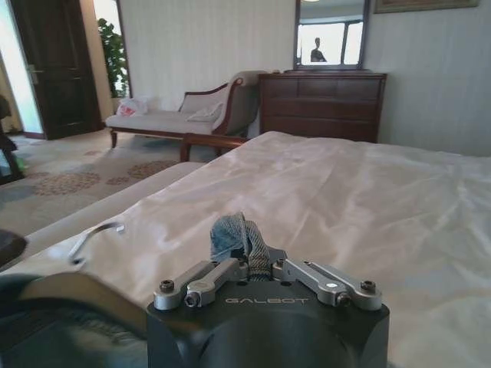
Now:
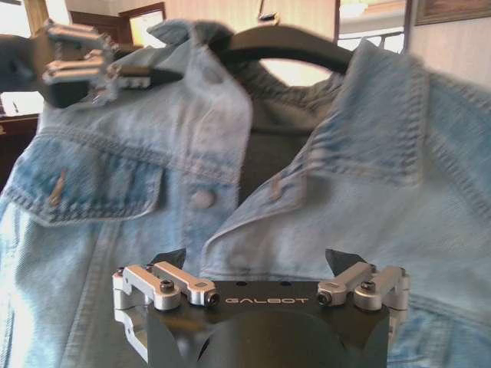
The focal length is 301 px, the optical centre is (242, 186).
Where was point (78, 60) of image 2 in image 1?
out of view
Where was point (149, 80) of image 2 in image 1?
out of view
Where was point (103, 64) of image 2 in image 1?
out of view
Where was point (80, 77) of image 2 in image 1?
out of view
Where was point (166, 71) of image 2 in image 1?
out of view
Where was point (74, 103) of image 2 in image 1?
out of view
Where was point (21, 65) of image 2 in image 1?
out of view
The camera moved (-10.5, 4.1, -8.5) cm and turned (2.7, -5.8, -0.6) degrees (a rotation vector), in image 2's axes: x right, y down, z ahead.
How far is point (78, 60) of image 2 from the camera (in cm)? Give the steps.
In image 1: out of view, so can't triangulate
Depth ≈ 26.8 cm
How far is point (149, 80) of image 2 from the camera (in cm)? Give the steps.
In image 1: out of view, so can't triangulate
Depth ≈ 29.0 cm
